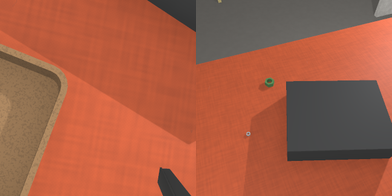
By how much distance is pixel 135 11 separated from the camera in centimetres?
24.9

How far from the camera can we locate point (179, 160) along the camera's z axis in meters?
0.23

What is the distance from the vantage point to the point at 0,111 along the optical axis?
20.2 centimetres

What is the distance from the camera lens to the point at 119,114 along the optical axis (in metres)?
0.23

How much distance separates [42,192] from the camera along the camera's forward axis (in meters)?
0.20

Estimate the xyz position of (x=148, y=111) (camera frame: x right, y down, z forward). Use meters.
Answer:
(0.044, 0.012, 0.235)

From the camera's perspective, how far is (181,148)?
23.6cm

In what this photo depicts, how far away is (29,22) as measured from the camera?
0.733 ft

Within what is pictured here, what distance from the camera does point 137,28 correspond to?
0.25 m

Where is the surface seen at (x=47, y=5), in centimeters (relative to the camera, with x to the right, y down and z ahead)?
(-4.4, -7.9, 23.0)

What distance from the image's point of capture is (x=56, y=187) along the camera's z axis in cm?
20.4
